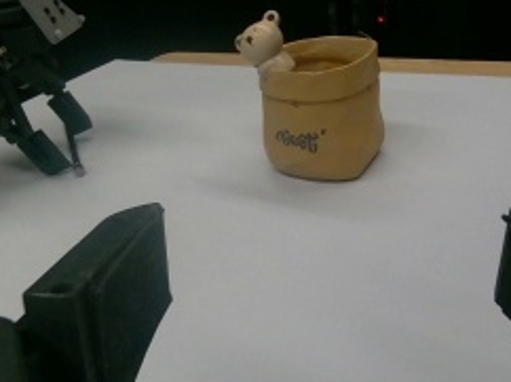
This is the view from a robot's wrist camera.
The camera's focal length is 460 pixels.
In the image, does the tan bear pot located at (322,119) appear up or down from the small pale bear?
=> Down.
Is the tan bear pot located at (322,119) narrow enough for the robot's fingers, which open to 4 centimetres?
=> No.
